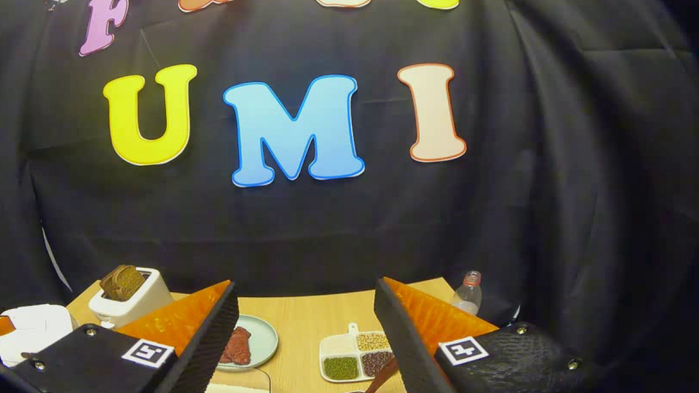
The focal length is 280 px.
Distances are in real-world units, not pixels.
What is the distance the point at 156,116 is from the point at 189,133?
125 millimetres

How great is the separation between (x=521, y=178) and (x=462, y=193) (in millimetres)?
205

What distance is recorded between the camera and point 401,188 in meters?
0.74

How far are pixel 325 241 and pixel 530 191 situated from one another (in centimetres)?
64.2

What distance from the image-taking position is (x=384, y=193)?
2.414ft

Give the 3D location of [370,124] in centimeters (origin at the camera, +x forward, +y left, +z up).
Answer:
(69.4, -5.8, 21.0)

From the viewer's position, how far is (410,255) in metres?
0.79

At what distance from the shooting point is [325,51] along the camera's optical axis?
0.64 metres

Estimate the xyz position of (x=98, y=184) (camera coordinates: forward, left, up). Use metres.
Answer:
(0.588, 0.763, 0.016)

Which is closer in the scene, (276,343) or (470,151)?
(276,343)

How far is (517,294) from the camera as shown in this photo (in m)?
0.79

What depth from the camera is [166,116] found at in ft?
1.96

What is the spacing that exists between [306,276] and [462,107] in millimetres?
710

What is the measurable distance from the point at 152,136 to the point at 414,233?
0.81m

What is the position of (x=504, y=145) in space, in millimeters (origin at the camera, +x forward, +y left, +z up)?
(724, -472, 154)

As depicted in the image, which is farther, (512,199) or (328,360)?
(512,199)

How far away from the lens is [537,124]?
672 millimetres

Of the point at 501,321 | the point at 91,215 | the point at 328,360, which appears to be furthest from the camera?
the point at 501,321

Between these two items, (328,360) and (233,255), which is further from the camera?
(233,255)

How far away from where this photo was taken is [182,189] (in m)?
0.65

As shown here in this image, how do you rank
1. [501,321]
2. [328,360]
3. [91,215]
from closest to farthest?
[328,360] < [91,215] < [501,321]

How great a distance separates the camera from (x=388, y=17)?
63.7cm

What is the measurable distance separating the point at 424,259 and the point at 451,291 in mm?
159
